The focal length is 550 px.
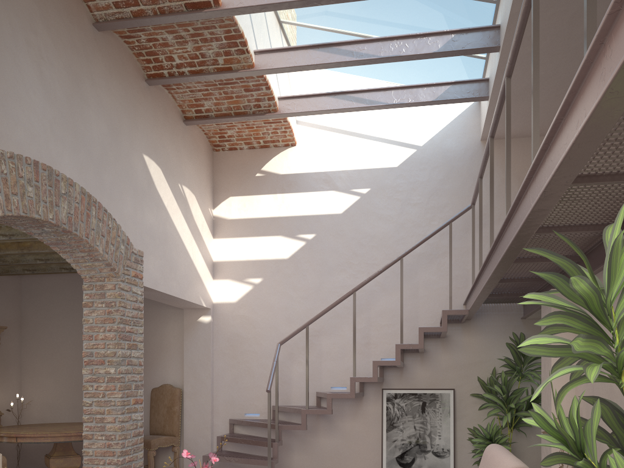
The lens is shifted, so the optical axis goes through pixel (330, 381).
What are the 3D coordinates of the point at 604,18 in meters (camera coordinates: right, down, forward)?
(0.72, -0.96, 1.46)

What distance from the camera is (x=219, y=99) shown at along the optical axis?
623 cm

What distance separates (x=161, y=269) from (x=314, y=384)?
240 cm

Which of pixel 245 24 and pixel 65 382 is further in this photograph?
pixel 65 382

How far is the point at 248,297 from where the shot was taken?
24.2ft

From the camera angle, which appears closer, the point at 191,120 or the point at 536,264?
the point at 536,264

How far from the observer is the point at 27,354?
7932mm

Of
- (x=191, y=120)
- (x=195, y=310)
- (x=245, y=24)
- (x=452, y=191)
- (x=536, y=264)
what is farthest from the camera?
(x=195, y=310)

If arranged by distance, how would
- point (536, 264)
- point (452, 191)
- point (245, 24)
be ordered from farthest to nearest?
point (452, 191) → point (245, 24) → point (536, 264)

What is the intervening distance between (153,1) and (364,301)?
3.82 m

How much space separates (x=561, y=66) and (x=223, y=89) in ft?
11.4

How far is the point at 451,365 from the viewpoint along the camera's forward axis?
6930 mm

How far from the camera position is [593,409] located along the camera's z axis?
1974mm

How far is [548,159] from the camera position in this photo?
2259 millimetres

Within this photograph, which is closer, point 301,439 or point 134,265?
point 134,265

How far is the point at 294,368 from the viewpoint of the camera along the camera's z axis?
23.9 ft

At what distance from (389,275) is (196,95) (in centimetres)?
304

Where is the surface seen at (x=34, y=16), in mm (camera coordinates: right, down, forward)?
(-2167, -2669, 4040)

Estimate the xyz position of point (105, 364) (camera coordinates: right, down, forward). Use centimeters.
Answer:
(-212, -16, 520)

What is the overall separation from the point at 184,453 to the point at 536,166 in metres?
2.34

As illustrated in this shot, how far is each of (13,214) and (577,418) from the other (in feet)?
12.5

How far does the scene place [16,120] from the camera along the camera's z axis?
12.7 feet

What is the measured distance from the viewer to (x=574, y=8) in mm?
4439
